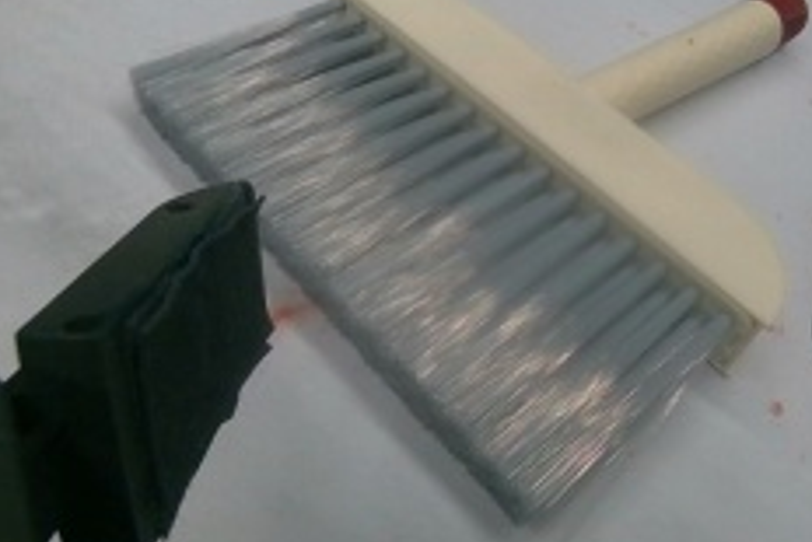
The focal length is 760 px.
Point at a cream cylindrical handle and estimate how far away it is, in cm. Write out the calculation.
Location: (715, 47)
Edge pixels: (688, 29), (713, 79)
Size in the image = √((713 − 688)² + (79 − 29)²) = 56 px
Physical size ≈ 1.9 cm
Distance from the camera = focal length × physical size / size in the image = 760 × 1.9 / 56 = 25.8 cm
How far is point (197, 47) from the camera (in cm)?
20.5
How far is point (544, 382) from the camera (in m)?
0.16
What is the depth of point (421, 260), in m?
0.17
